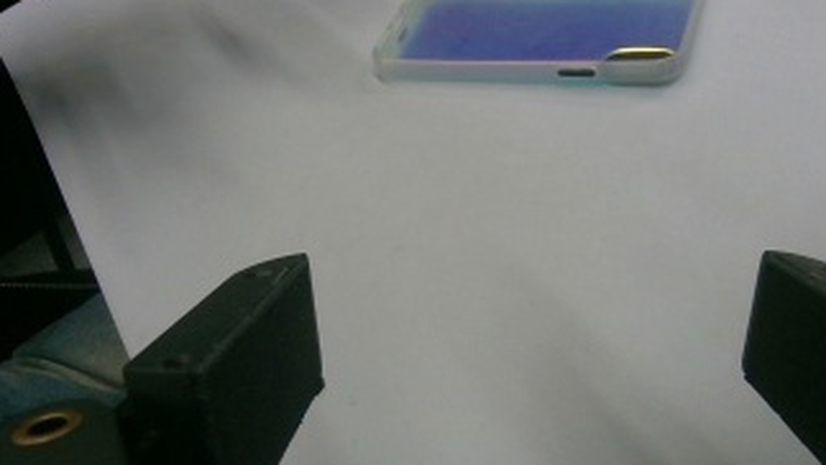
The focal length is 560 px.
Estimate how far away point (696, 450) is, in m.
0.15
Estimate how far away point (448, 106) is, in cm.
24.7
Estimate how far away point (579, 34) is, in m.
0.25
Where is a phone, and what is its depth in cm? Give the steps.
Position in the image: (479, 34)
Edges: (382, 37), (691, 37)
Size in the image = 691 - 382 = 309 px
Physical size ~ 15.3 cm
Distance = focal length * physical size / size in the image = 560 * 15.3 / 309 = 27.7 cm
